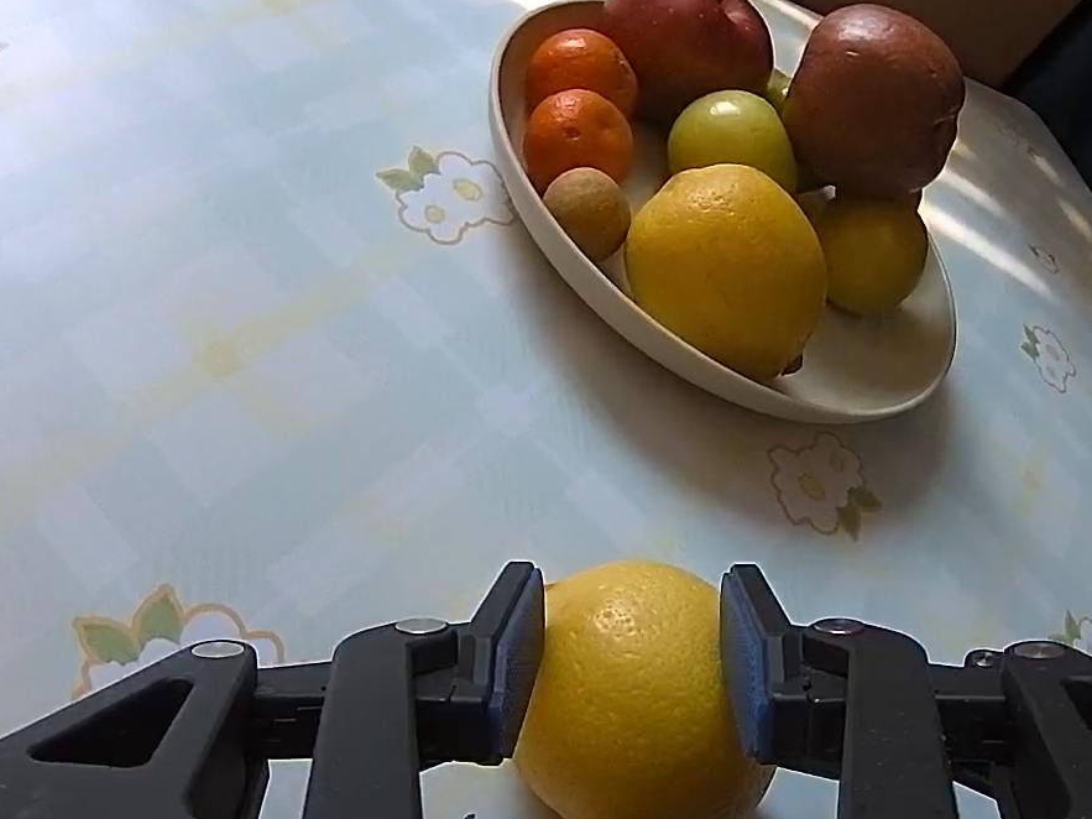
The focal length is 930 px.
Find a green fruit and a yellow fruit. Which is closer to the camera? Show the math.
Green fruit: pixel (732, 125), depth: about 30.1 cm
Yellow fruit: pixel (725, 265), depth: about 25.1 cm
Comparison: 25.1 < 30.1
Answer: yellow fruit
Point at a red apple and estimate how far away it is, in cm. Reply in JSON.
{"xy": [691, 36], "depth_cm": 31.2}
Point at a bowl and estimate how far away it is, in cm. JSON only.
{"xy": [883, 365], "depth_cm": 33.2}
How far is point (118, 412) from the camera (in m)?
0.18
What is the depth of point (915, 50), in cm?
28.0
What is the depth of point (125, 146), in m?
0.22
